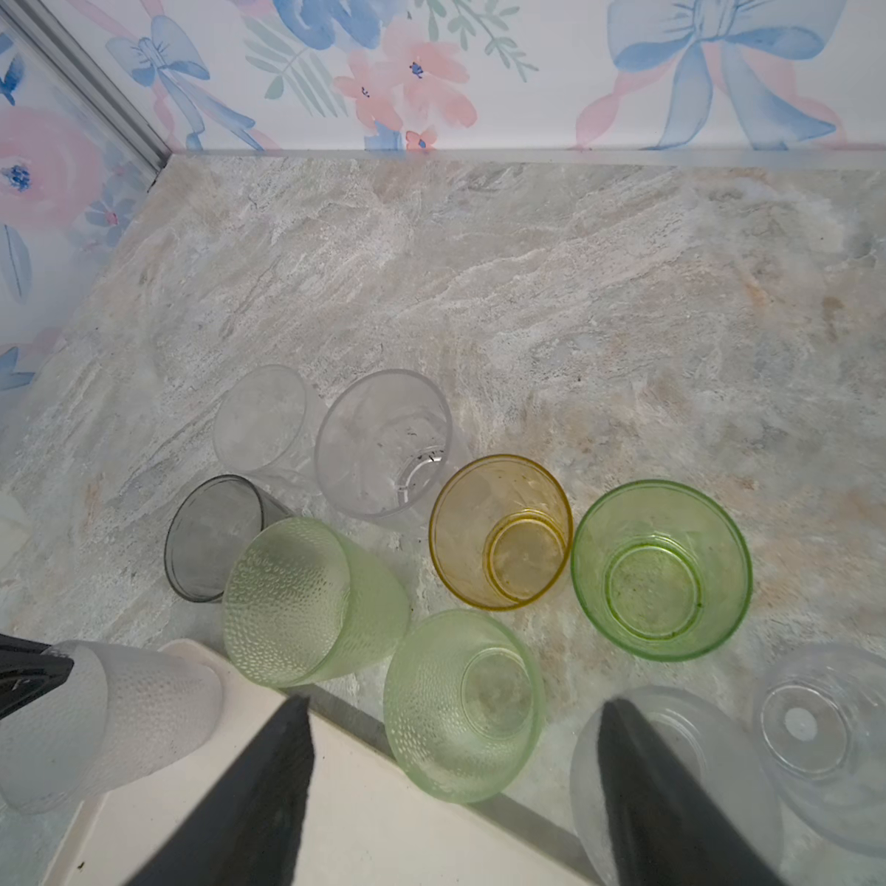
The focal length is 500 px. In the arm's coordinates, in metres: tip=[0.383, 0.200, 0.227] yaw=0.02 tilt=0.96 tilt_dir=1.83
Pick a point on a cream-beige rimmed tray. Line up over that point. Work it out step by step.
Cream-beige rimmed tray: at (377, 832)
Where the gripper would land: (571, 706)
Error right in the picture ≈ -0.114 m
Error up in the picture ≈ -0.060 m
Picture right, in the arm's axes = (cos(yaw), sin(yaw)) = (cos(0.02), sin(0.02)) = (1.000, 0.020)
Picture up, in the arm's axes = (-sin(yaw), cos(yaw)) = (-0.020, 1.000)
Move = error right × picture right + error up × picture up = -0.114 × (1.000, 0.020) + (-0.060) × (-0.020, 1.000) = (-0.113, -0.062) m
Goal = tip + move = (0.383, 0.200) + (-0.113, -0.062) = (0.270, 0.138) m
Length of the move = √((-0.113)² + (-0.062)²) = 0.129 m
Lined up already (within 0.02 m)? 0.129 ≥ 0.02, so no
